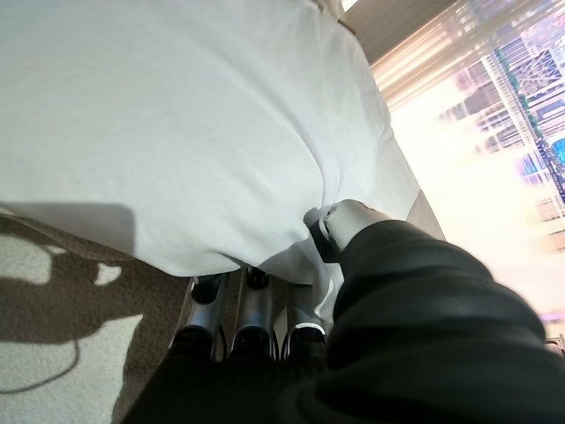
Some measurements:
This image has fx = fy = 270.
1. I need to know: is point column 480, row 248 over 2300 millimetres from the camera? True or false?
False.
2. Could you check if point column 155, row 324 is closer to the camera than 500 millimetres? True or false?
True.
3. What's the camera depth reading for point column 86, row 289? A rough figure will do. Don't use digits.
Two hundred seventy-eight millimetres.
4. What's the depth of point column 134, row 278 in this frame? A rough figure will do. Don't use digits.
Three hundred four millimetres.
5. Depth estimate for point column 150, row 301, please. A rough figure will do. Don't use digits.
Three hundred seven millimetres.
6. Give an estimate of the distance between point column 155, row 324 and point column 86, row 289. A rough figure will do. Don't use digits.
Eighty-two millimetres.
